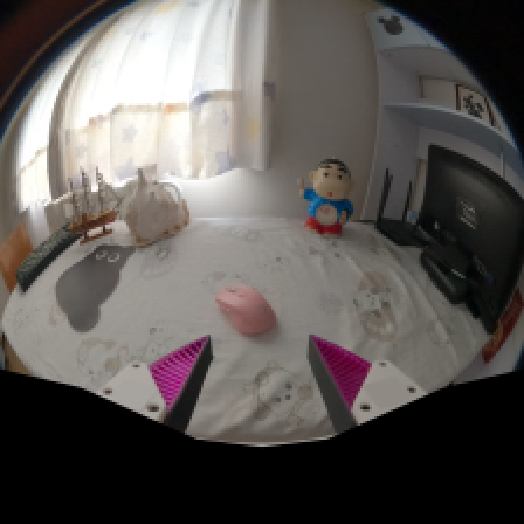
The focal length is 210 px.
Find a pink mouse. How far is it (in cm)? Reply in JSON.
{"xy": [249, 312], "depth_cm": 29.1}
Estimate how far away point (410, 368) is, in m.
0.226
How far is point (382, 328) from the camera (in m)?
0.304
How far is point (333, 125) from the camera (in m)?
0.671
